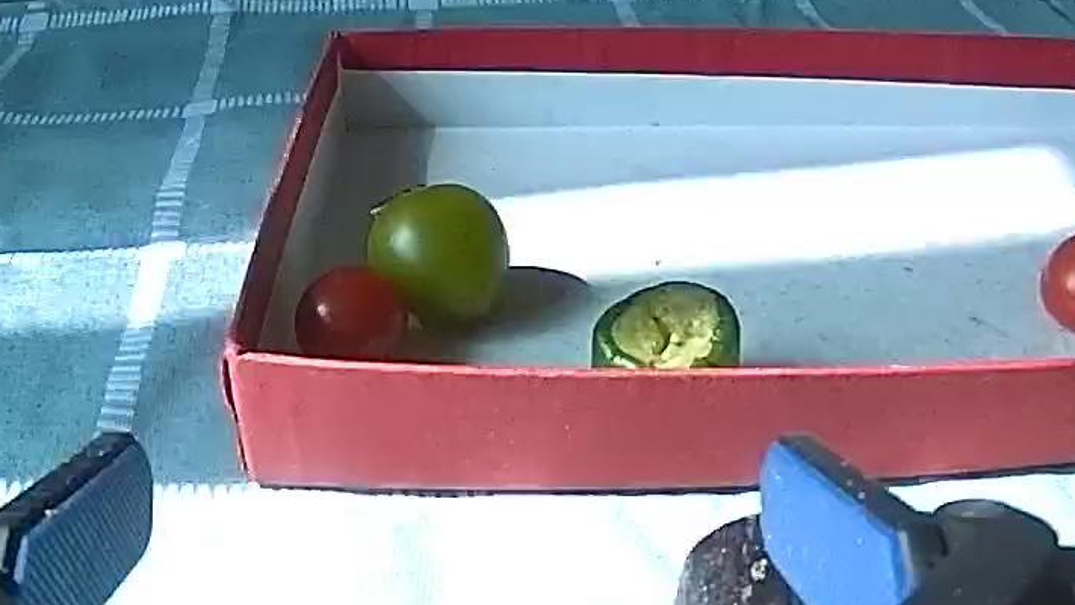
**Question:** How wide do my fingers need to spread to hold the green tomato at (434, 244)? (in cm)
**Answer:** About 3.4 centimetres, judging by the image.

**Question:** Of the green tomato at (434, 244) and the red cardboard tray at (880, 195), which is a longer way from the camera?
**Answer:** The red cardboard tray.

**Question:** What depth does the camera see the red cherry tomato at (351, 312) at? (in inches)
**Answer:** About 9.9 inches from the camera.

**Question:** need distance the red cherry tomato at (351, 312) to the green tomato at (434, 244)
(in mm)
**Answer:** Around 29 millimetres.

